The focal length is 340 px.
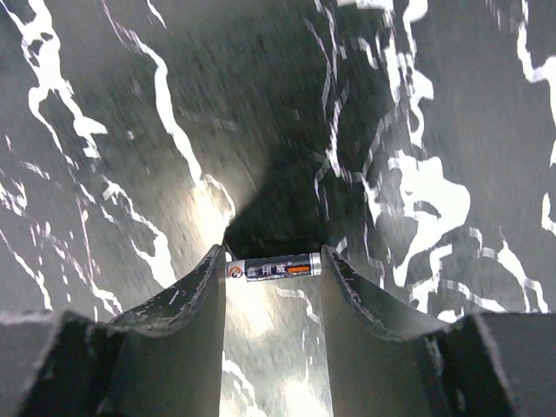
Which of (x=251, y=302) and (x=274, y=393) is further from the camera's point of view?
(x=274, y=393)

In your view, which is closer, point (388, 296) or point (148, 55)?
point (388, 296)

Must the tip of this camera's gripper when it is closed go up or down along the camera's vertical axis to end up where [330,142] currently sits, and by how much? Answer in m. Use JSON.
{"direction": "up", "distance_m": 0.048}

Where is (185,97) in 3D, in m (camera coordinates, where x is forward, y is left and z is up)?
(0.136, 0.039, 0.046)

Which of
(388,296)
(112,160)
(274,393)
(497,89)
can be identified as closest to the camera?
(388,296)

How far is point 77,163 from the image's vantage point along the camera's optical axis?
0.489ft

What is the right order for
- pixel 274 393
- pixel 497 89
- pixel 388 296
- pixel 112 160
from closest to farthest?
pixel 388 296 → pixel 497 89 → pixel 112 160 → pixel 274 393

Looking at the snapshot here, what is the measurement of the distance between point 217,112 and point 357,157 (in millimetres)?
59

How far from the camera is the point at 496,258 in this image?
0.147 m

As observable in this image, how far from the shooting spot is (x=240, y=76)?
0.132 meters

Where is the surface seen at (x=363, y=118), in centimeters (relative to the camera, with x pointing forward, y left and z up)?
(13.3, -3.2, 3.7)

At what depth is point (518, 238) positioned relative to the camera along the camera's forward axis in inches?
5.66

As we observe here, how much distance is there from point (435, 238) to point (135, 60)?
144mm

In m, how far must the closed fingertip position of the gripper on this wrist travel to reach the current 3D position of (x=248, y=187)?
0.033

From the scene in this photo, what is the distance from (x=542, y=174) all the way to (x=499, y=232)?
2.8 centimetres

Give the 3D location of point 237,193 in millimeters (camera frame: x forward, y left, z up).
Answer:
(147, 19, 8)

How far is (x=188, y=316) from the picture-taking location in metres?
0.076

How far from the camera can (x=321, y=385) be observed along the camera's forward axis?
0.060 meters

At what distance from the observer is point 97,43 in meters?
0.132

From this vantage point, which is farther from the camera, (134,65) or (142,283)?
(142,283)

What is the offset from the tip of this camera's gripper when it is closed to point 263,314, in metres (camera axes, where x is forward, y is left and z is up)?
(0.017, 0.007, -0.031)

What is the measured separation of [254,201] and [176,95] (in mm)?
53

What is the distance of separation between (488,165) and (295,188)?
0.078 m

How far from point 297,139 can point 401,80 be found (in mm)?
45

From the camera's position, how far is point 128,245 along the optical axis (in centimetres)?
16.0

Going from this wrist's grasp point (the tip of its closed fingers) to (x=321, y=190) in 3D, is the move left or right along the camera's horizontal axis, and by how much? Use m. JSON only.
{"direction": "right", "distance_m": 0.018}

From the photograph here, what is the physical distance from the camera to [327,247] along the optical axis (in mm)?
147
